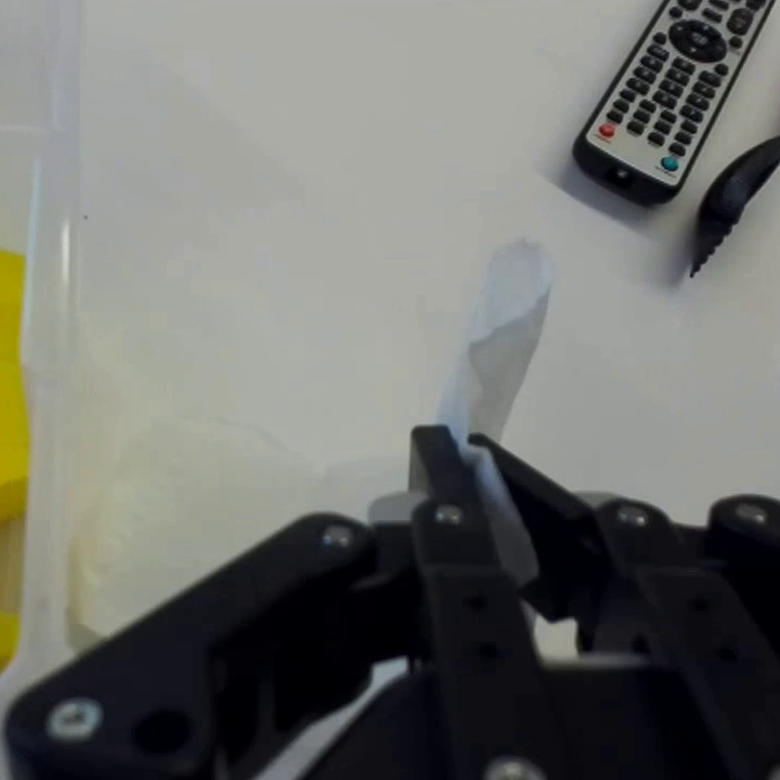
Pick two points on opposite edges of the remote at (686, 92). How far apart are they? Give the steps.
True size ~ 5.1 cm
Edge pixels: (626, 62), (720, 109)
Size in the image = sqrt((720 - 626)**2 + (109 - 62)**2) = 105 px
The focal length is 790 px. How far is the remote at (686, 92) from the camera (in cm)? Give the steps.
Depth = focal length * true size / size in the image = 790 * 5.1 / 105 = 38.4 cm
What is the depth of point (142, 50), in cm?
37.6
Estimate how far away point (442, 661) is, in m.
0.087
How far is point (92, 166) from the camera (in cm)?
33.9
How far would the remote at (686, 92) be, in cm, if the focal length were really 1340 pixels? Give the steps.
Depth = focal length * true size / size in the image = 1340 * 5.1 / 105 = 65.1 cm
